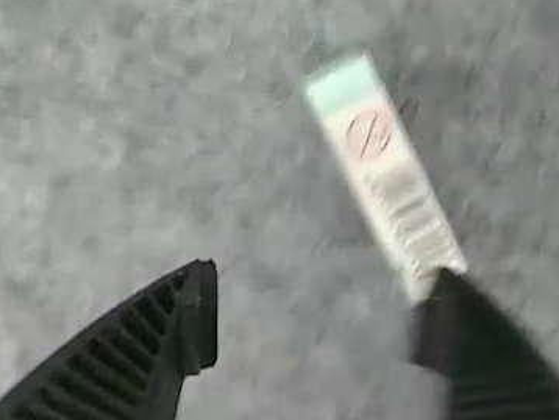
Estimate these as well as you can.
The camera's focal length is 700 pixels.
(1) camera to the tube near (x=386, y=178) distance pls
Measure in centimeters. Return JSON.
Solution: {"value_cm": 16.6}
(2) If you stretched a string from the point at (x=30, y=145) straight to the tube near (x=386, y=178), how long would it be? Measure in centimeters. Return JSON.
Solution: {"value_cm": 8.6}
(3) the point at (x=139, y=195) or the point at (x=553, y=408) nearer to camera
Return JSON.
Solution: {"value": "point at (x=553, y=408)"}
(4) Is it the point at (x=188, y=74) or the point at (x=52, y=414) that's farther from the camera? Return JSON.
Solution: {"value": "point at (x=188, y=74)"}
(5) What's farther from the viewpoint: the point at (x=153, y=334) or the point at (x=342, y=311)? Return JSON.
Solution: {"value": "point at (x=342, y=311)"}
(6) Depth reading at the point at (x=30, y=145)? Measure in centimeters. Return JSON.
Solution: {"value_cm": 17.0}
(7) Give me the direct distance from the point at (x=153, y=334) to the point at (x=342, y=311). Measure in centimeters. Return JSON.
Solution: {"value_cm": 9.0}
